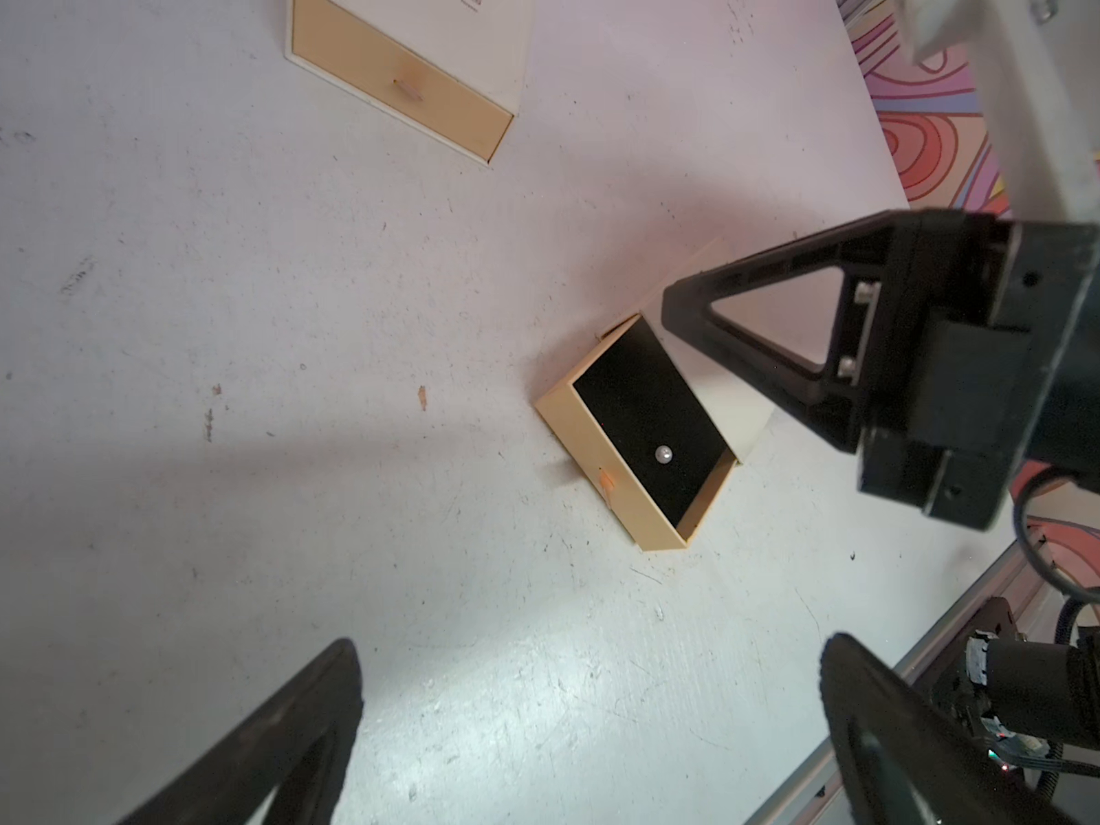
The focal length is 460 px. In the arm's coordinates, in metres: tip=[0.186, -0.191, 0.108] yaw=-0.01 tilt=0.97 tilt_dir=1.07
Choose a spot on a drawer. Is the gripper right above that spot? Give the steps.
Drawer: pixel (634, 500)
Going straight down, the gripper lands at: (435, 630)
Error right in the picture ~ 0.076 m
Error up in the picture ~ 0.048 m
Picture right, in the arm's axes = (cos(yaw), sin(yaw)) = (cos(-0.01), sin(-0.01)) = (1.000, -0.010)
Picture up, in the arm's axes = (-sin(yaw), cos(yaw)) = (0.010, 1.000)
Move = error right * picture right + error up * picture up = 0.076 * (1.000, -0.010) + 0.048 * (0.010, 1.000) = (0.076, 0.047) m
Target = tip + move = (0.186, -0.191) + (0.076, 0.047) = (0.262, -0.144) m
Length of the move = sqrt(0.076**2 + 0.047**2) = 0.089 m
Lined up (within 0.02 m)? 0.089 >= 0.02, so no
